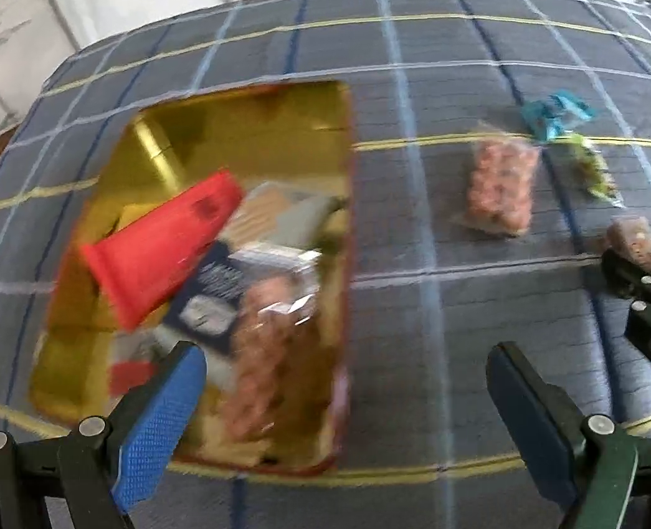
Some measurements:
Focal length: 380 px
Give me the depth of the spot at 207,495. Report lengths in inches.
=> Around 6.8 in
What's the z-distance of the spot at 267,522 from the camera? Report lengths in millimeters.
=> Around 162 mm
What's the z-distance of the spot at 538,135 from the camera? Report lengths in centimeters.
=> Around 25.3 cm
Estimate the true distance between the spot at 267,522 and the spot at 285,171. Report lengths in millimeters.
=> Around 226 mm
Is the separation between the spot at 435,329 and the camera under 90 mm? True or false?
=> False
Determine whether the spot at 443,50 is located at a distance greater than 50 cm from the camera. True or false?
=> False
